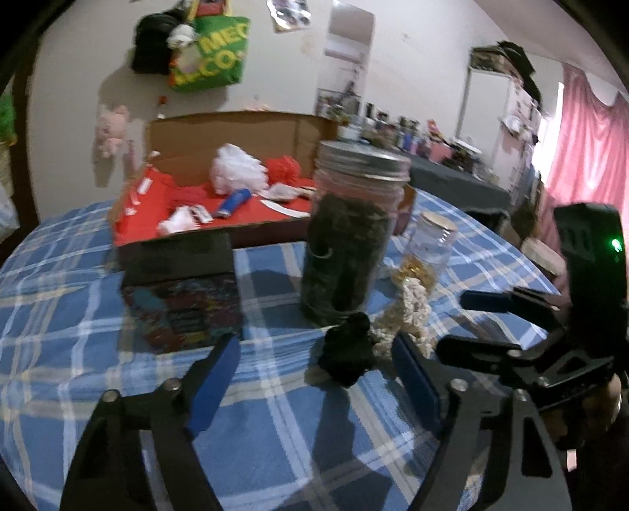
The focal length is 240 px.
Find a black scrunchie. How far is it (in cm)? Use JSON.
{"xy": [348, 354], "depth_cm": 13.6}
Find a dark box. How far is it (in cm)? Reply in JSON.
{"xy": [181, 291], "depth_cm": 11.2}
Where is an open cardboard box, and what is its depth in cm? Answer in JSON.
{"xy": [186, 141], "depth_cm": 33.5}
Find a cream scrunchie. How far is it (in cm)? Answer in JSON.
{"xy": [409, 318], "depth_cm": 14.9}
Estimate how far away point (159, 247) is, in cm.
12.3
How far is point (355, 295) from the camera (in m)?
0.17
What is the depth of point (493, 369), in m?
0.09
